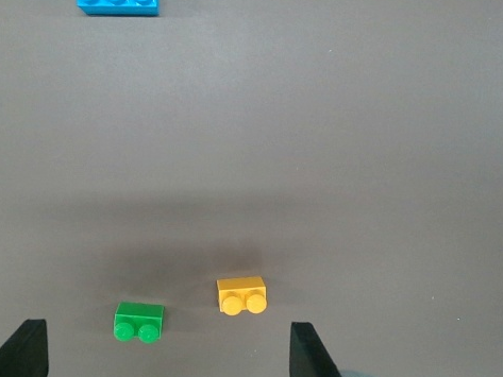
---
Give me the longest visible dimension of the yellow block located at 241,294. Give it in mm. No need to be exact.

64 millimeters

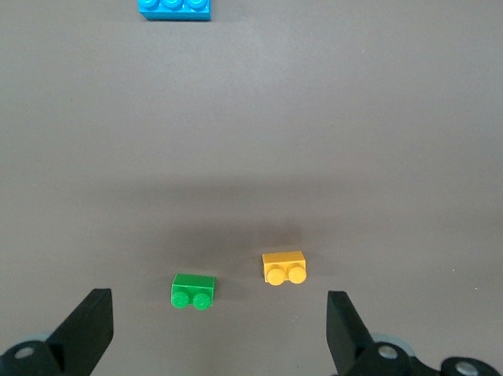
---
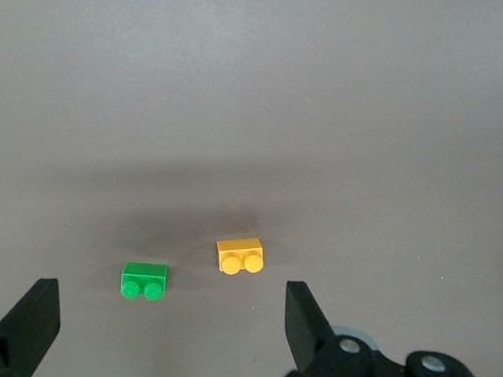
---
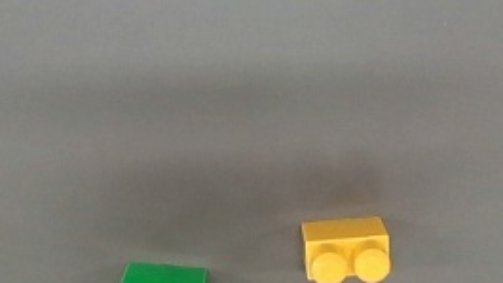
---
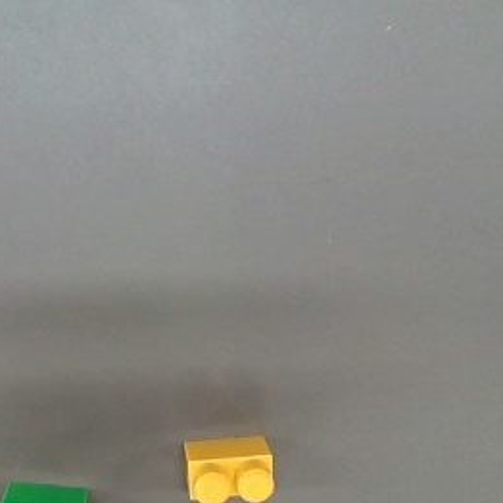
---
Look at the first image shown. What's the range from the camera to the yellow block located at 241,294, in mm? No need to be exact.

542 millimeters

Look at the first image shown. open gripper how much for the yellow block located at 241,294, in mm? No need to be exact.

46 millimeters

